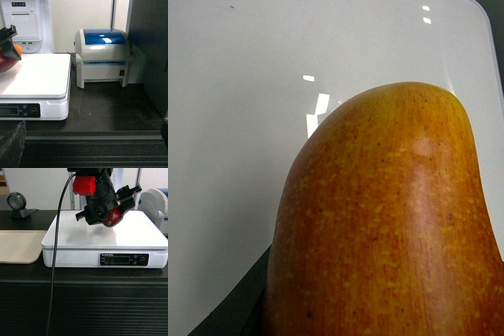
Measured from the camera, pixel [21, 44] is six hundred forty-six millimetres away.
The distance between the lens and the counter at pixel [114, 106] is four hundred seventy-nine millimetres.
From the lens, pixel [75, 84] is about five hundred ninety millimetres away.
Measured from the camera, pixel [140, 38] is four hundred forty-eight millimetres away.
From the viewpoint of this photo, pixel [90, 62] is five hundred twenty-two millimetres away.
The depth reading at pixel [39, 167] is four hundred twenty-five millimetres.
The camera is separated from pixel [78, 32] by six hundred five millimetres.
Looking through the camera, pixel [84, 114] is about four hundred forty-six millimetres away.
